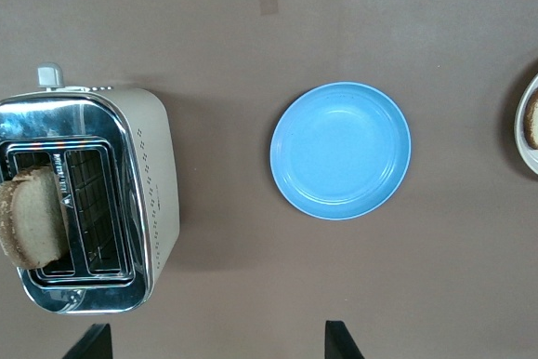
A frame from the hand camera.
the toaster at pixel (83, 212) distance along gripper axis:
226 mm.
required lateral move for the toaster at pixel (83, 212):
Left.
